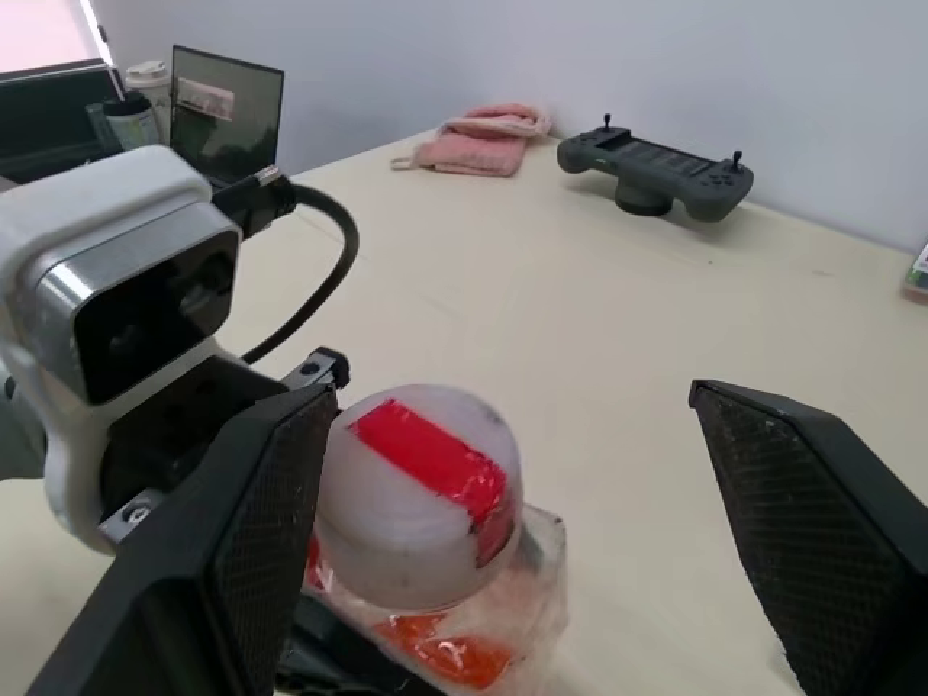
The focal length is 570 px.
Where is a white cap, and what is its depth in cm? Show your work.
Location: (150, 73)
Endpoints: (126, 74), (168, 74)
Size in the image = 168 - 126 = 42 px
Physical size ≈ 7.5 cm
Depth = focal length * physical size / size in the image = 570 * 7.5 / 42 = 101.8 cm
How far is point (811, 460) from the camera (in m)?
0.07
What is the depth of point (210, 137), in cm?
100.4
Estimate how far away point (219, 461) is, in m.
0.07
